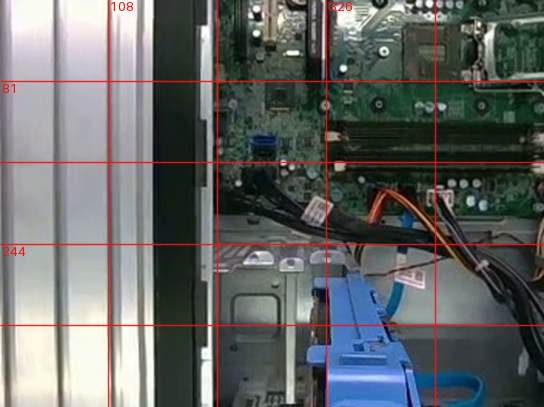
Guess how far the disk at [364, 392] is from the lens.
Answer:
The camera is 130 mm from the disk at [364, 392].
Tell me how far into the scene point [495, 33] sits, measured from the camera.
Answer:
I'd estimate 431 mm.
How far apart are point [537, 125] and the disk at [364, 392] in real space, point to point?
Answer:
Estimated: 356 mm.
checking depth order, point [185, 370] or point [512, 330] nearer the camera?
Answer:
Point [185, 370], by the look of it.
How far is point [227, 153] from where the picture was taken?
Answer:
Maybe 443 mm.
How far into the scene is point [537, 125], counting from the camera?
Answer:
Maybe 427 mm.
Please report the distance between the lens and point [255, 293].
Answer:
The depth is 465 mm.
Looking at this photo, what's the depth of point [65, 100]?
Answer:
470 mm from the camera.
